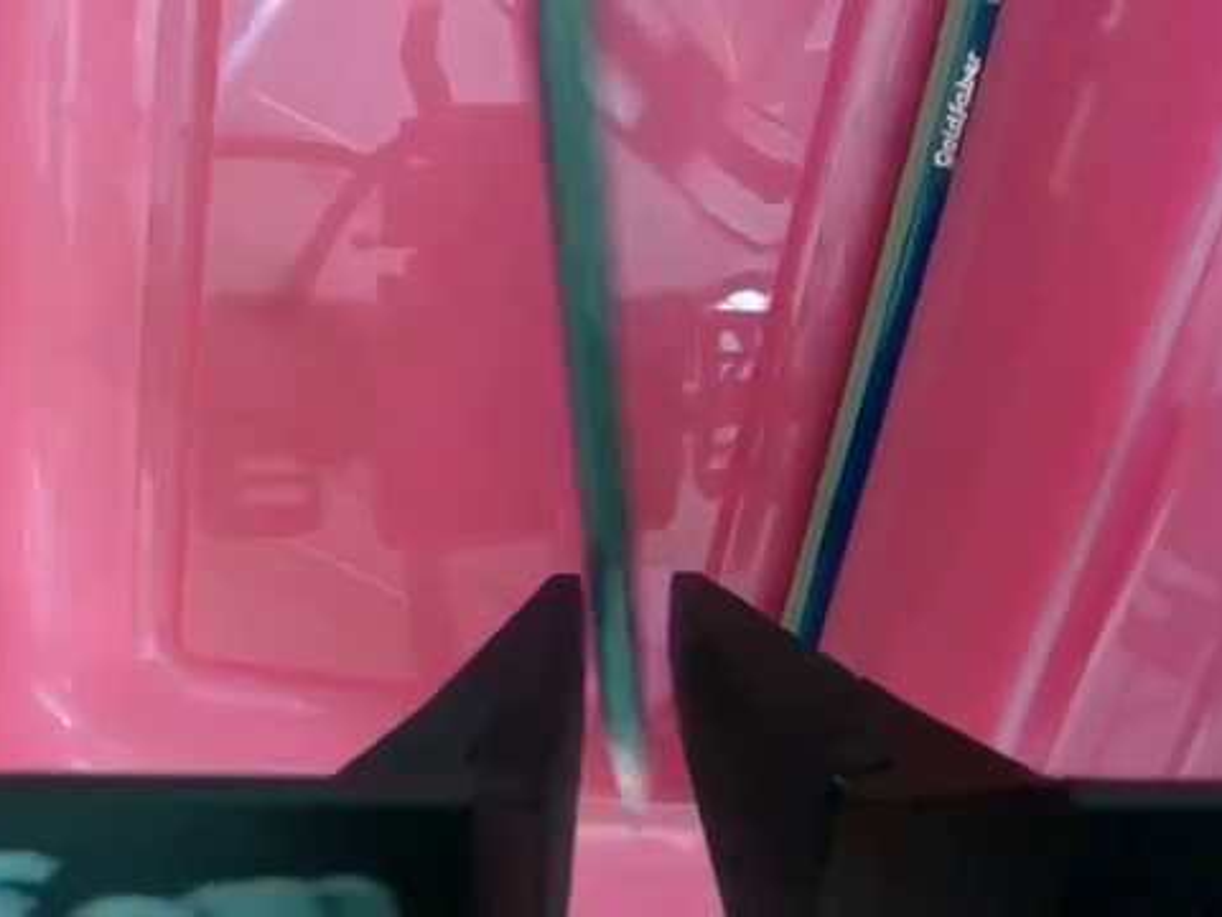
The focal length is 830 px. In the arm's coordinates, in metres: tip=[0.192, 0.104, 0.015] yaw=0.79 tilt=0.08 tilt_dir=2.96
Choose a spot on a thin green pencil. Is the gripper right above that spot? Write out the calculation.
Thin green pencil: at (579, 306)
Where the gripper would land: (618, 546)
Offset right in the image ≈ -0.006 m
Offset up in the image ≈ 0.036 m
Image right, in the arm's axes = (cos(yaw), sin(yaw)) = (cos(0.79), sin(0.79)) = (0.704, 0.710)
Image up, in the arm's axes = (-sin(yaw), cos(yaw)) = (-0.710, 0.704)
Move = offset right × image right + offset up × image up = -0.006 × (0.704, 0.710) + 0.036 × (-0.710, 0.704) = (-0.030, 0.021) m
New position = tip + move = (0.192, 0.104) + (-0.030, 0.021) = (0.162, 0.125) m
Length of the move = √((-0.030)² + 0.021²) = 0.037 m
Lined up (within 0.02 m)? 0.037 ≥ 0.02, so no
